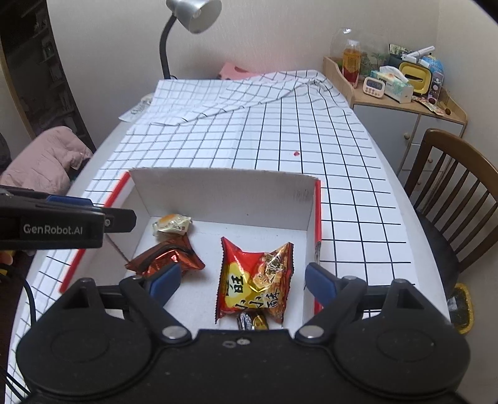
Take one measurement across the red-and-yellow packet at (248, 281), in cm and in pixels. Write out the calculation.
Real size ≈ 8.1 cm
Endpoints: (220, 279), (289, 284)
Size in the image = sqrt((289 - 220)^2 + (284 - 279)^2) = 69 px
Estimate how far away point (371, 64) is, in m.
0.69
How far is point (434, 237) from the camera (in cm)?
65.5
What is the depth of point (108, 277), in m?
0.28
